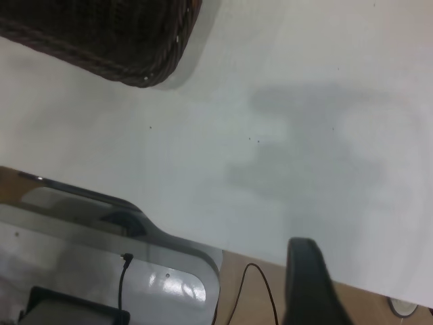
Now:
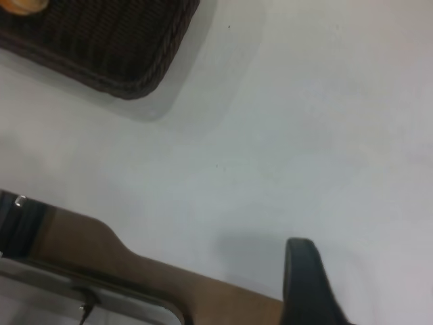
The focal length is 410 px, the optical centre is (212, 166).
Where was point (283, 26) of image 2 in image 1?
out of view
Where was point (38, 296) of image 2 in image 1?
[81, 234]
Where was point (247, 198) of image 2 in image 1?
[285, 172]
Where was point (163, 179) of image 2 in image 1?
[191, 154]
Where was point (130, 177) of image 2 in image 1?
[154, 154]
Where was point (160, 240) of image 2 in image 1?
[192, 219]
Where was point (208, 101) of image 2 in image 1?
[238, 60]
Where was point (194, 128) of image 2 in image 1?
[222, 95]
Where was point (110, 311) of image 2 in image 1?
[151, 245]
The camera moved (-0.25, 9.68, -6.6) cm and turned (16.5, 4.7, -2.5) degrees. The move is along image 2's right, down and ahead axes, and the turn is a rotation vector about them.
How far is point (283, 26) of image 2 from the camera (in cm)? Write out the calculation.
Match in image 1: out of view, so can't triangulate
Depth ~ 52.3 cm
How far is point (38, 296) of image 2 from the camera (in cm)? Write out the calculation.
Match in image 1: (81, 234)
Lens distortion: small
Without the rotation = (81, 234) rotated by (-16.5, -4.7, 2.5) degrees = (22, 362)
Shift in y = 362 - 296 = 66 px
Pixels from centre = 362 - 166 = 196 px
Depth = (focal length * move down - pixels from centre * move ahead) / shift = (410 * 9.68 - 196 * (-6.6)) / 66 = (3968.8 - (-1293.6)) / 66 = 5262.4 / 66 = 79.7 cm
